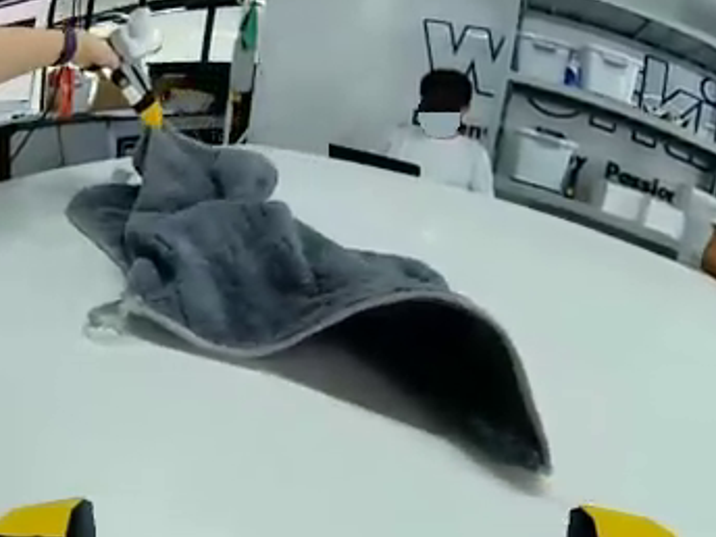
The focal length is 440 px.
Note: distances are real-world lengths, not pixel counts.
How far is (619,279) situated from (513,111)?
204.8 centimetres

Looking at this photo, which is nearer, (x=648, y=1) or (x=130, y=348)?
(x=130, y=348)

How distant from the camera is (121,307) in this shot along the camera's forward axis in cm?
31.4

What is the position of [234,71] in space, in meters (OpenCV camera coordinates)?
(-0.763, -1.259, 2.507)

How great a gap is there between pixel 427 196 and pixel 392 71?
2.020m

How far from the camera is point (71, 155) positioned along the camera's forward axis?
184.6cm

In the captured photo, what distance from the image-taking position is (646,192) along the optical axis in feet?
7.300

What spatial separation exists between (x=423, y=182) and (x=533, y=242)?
45.3cm

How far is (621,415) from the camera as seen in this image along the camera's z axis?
285 mm

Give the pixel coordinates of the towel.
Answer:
(288, 290)

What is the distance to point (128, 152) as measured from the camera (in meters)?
2.170

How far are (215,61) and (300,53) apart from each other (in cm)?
107.7

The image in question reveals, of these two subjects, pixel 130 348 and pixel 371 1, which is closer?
pixel 130 348

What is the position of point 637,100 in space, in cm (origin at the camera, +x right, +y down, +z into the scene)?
(171.9, -105.1, 215.5)

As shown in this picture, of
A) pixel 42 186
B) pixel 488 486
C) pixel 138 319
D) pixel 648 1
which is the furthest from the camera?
pixel 648 1

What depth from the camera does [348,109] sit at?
2.786m

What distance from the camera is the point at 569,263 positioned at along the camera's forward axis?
66.8 cm

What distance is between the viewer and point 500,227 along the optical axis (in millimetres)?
801
